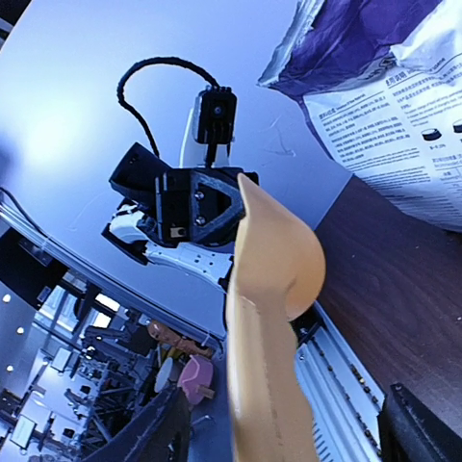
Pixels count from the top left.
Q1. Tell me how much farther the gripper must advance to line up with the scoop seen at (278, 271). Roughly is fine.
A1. 5 cm

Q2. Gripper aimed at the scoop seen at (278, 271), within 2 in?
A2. yep

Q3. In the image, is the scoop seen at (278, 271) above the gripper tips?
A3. yep

